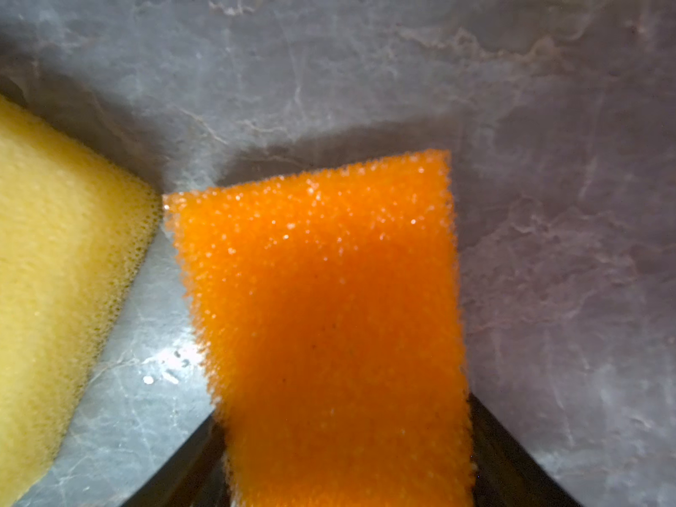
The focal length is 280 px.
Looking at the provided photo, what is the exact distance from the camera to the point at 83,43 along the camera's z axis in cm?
8.4

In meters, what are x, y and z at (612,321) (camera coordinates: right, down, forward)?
(0.091, 0.021, 0.092)

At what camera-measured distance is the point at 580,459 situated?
0.101 metres

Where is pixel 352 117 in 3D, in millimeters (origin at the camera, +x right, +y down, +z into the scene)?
(5, -38, 85)

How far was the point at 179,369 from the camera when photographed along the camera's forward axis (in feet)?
0.328

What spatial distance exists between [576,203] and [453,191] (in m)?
0.039

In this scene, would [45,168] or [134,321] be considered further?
[134,321]

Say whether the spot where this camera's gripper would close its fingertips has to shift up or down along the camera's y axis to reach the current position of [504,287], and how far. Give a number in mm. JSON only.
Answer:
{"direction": "up", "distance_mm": 39}

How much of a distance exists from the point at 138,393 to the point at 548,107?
15.9 centimetres

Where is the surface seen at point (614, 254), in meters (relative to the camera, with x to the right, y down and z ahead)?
(0.088, 0.000, 0.088)

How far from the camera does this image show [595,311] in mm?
92

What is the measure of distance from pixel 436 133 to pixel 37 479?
17.2cm

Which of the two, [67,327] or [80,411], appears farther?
[80,411]

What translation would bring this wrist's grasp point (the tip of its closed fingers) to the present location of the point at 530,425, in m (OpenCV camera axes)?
(0.065, 0.007, 0.003)

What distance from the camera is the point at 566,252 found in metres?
0.089

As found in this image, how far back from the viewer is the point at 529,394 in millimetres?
97

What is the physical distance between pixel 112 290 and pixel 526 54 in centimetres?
13.8

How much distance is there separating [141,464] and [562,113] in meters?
0.178

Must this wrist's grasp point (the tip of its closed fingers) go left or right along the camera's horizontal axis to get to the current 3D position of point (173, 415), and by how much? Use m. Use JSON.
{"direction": "left", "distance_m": 0.061}

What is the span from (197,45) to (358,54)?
4.7 centimetres

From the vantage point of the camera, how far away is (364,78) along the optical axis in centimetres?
8.3

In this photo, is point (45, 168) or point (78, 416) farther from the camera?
point (78, 416)

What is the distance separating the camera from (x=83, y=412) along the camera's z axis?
10.4cm

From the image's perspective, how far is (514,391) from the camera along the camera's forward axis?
0.319 ft

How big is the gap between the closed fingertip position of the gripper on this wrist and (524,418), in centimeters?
6.2
